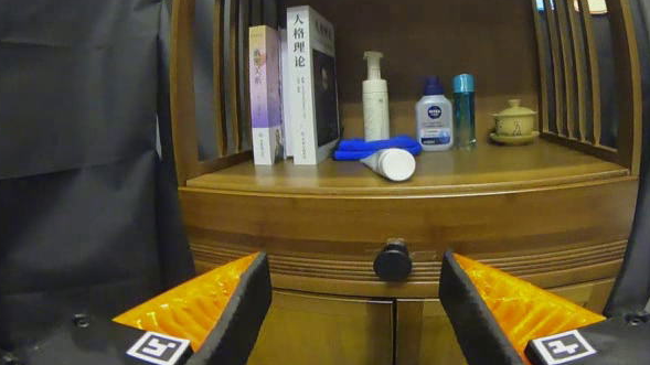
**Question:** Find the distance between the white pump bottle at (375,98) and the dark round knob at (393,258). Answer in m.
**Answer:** Close to 0.344 meters.

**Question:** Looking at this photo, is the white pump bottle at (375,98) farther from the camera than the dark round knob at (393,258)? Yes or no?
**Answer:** yes

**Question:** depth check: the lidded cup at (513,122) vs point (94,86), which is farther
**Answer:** I'd go with point (94,86).

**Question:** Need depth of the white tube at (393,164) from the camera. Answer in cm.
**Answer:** Its depth is about 38.2 centimeters.

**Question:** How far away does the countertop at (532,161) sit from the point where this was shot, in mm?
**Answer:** Maybe 416 millimeters.

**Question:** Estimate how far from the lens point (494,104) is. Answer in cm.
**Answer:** It's roughly 62.6 centimeters from the lens.

